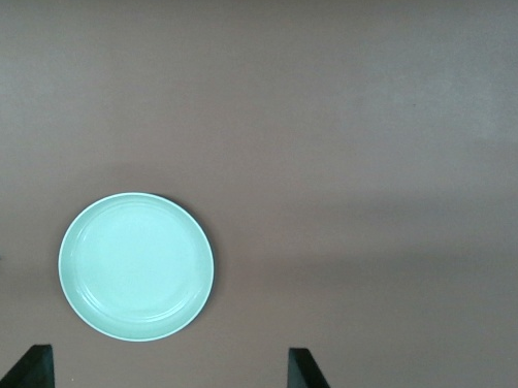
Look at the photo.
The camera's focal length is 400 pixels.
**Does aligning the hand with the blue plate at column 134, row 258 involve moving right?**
no

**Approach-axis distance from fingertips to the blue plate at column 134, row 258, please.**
36.2 cm

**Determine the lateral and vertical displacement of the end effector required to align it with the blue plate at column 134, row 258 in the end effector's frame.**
7.3 cm to the left, then 4.5 cm down

